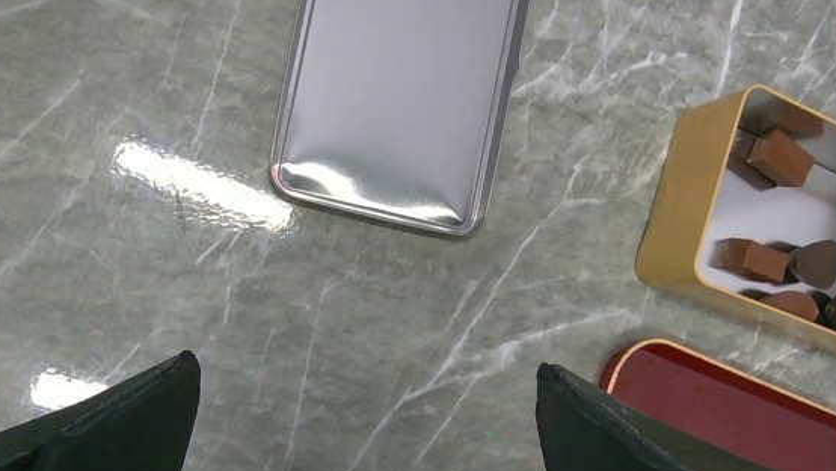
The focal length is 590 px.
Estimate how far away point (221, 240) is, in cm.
30.3
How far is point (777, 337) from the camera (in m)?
0.390
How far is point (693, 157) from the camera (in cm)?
33.9
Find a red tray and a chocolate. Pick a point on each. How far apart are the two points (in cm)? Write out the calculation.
Red tray: pixel (728, 408), depth ≈ 38.1 cm
Chocolate: pixel (777, 156), depth ≈ 35.7 cm
Offset across the image ≈ 15.9 cm
Depth offset = 38.1 - 35.7 = 2.4 cm
Total distance = sqrt(offset across the image^2 + depth offset^2) = sqrt(15.9^2 + 2.4^2) = 16.1 cm
